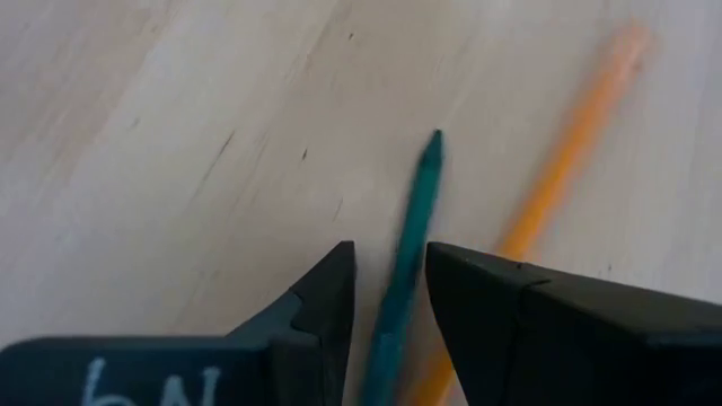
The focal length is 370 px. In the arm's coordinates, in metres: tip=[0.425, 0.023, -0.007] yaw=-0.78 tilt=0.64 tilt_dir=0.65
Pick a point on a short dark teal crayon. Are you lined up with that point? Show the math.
Short dark teal crayon: pixel (408, 254)
Where the gripper would land if it went straight down: (393, 264)
Gap right in the picture ≈ 0.004 m
Gap up in the picture ≈ 0.003 m
Picture right, in the arm's axes = (cos(yaw), sin(yaw)) = (cos(-0.78), sin(-0.78)) = (0.711, -0.703)
Picture up, in the arm's axes = (-sin(yaw), cos(yaw)) = (0.703, 0.711)
Move = gap right × picture right + gap up × picture up = 0.004 × (0.711, -0.703) + 0.003 × (0.703, 0.711) = (0.005, -0.001) m
Goal = tip + move = (0.425, 0.023) + (0.005, -0.001) = (0.430, 0.022) m
Length of the move = √(0.005² + (-0.001)²) = 0.005 m
Lined up (within 0.02 m)? 0.005 < 0.02, so yes
